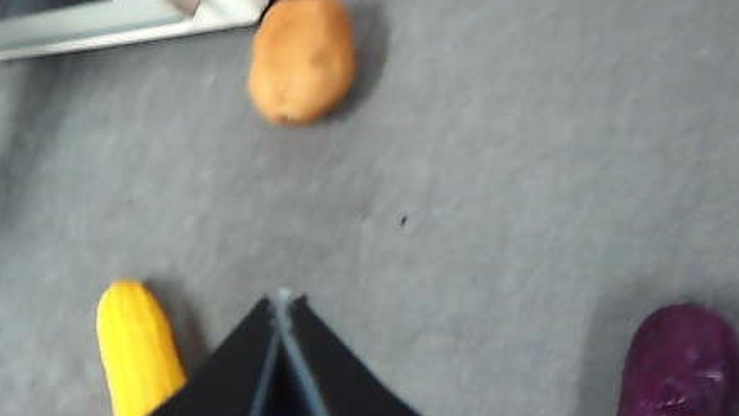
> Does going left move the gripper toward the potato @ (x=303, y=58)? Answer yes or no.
no
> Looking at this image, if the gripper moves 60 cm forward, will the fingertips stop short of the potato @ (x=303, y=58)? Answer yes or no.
no
